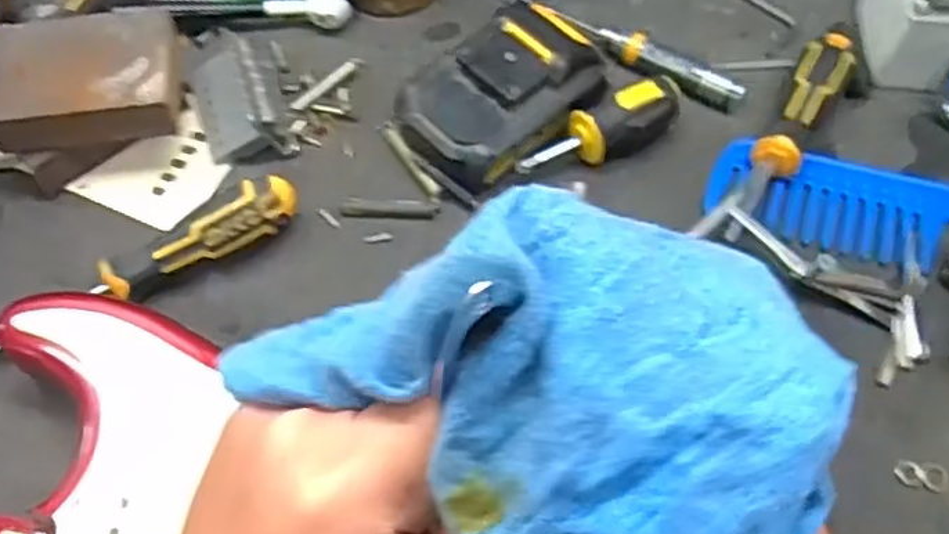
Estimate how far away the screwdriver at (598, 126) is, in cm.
44.7
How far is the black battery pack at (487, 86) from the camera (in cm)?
45.7
